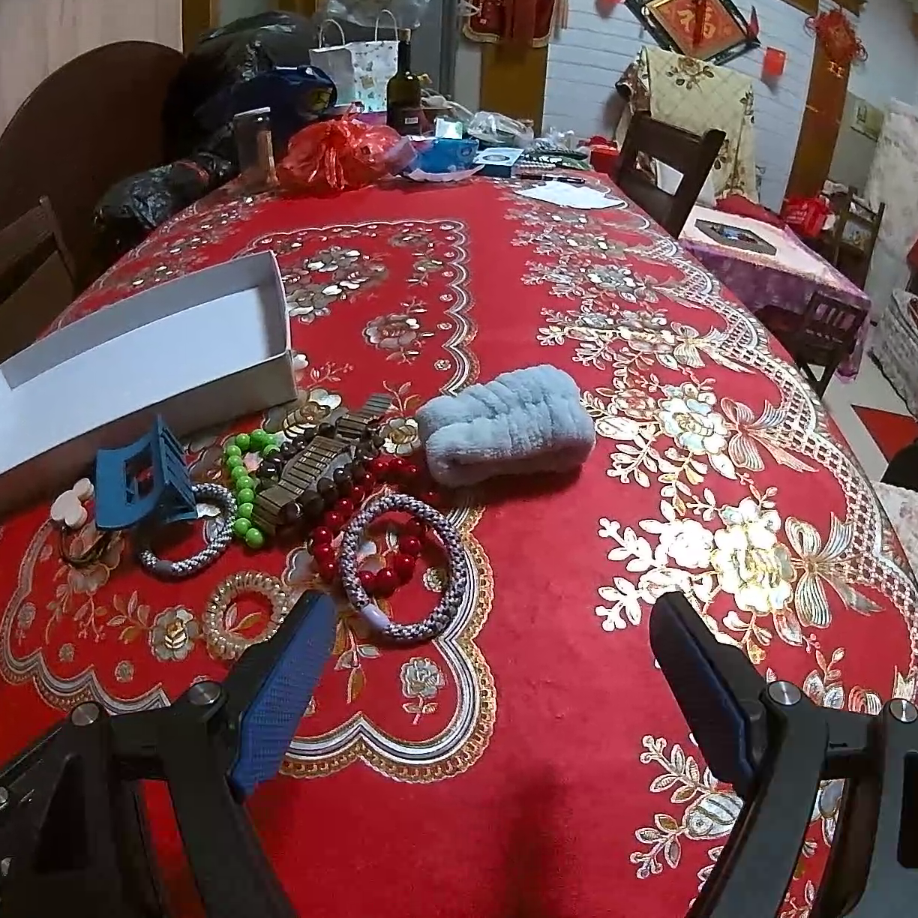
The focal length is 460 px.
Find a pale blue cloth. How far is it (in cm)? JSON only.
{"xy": [525, 421], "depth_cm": 21.5}
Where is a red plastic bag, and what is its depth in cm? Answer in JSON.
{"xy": [337, 154], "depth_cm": 61.0}
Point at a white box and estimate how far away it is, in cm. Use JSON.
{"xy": [196, 350], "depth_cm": 30.9}
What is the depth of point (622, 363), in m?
0.311
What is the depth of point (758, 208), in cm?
208.2
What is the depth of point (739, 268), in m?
1.489
